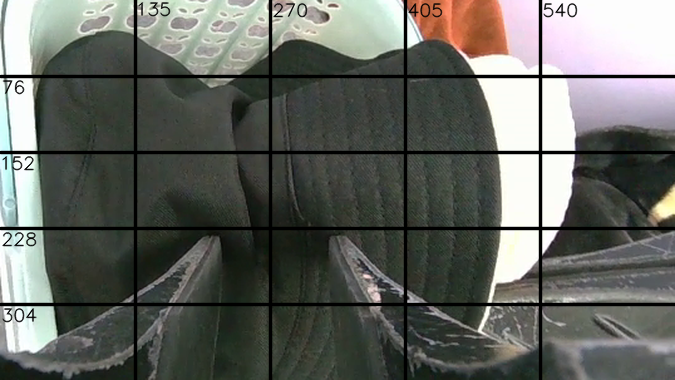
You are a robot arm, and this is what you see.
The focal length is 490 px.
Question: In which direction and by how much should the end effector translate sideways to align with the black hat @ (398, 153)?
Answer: Best guess: 3.7 cm to the right.

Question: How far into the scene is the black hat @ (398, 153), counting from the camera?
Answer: It's 14.3 cm away.

